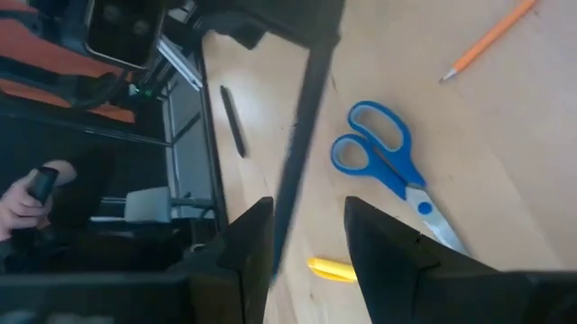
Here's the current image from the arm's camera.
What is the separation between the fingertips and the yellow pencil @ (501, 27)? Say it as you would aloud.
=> Twenty-two centimetres.
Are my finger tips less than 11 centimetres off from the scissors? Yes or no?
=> No.
